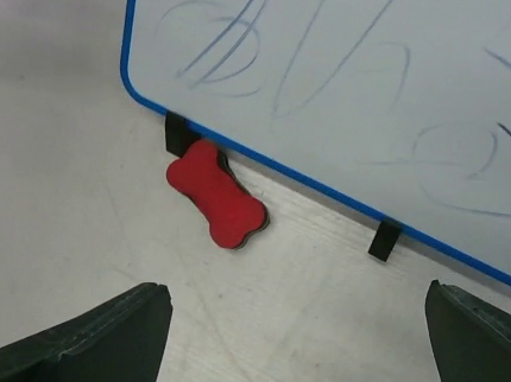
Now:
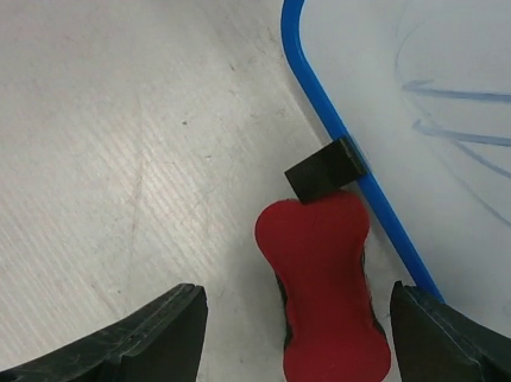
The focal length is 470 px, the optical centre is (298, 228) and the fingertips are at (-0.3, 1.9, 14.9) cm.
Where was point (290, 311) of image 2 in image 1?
[203, 211]
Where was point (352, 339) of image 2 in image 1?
[237, 206]
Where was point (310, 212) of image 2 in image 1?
[186, 159]
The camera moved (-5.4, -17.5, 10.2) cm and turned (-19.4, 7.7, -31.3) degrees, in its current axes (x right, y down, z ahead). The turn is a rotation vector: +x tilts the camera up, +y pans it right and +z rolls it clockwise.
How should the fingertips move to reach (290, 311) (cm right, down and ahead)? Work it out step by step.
In image 1: (203, 211)
Lens distortion: small
Corrected for the turn = (203, 211) rotated by (19.4, -7.7, 31.3) degrees = (198, -26)
Disparity in y = -26 - 311 = -337 px
Pixels from centre = -26 - 228 = -254 px
Depth = (focal length * move down - pixels from centre * move ahead) / disparity = (470 * (-17.5) - (-254) * 10.2) / (-337) = (-8225 - (-2590.8)) / (-337) = -5634.2 / (-337) = 16.7 cm
Right of the camera = (x - centre x) * depth / focal length = (290 - 298) * 16.7 / 470 = -0.3 cm
Down from the camera = (y - centre y) * depth / focal length = (311 - 228) * 16.7 / 470 = 2.9 cm
Offset = (right, down, depth) - fingertips = (-0.3, 2.9, 16.7) - (-0.3, 1.9, 14.9) = (0.0, 1.0, 1.8) cm
Between the fingers? no
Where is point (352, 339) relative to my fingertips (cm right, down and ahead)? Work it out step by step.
In image 1: (237, 206)
Lens distortion: small
Corrected for the turn = (237, 206) rotated by (19.4, -7.7, 31.3) degrees = (235, -9)
Disparity in y = -9 - 339 = -348 px
Pixels from centre = -9 - 228 = -237 px
Depth = (focal length * move down - pixels from centre * move ahead) / disparity = (470 * (-17.5) - (-237) * 10.2) / (-348) = (-8225 - (-2417.4)) / (-348) = -5807.6 / (-348) = 16.7 cm
Right of the camera = (x - centre x) * depth / focal length = (352 - 298) * 16.7 / 470 = 1.9 cm
Down from the camera = (y - centre y) * depth / focal length = (339 - 228) * 16.7 / 470 = 3.9 cm
Offset = (right, down, depth) - fingertips = (1.9, 3.9, 16.7) - (-0.3, 1.9, 14.9) = (2.2, 2.0, 1.8) cm
Between the fingers? no
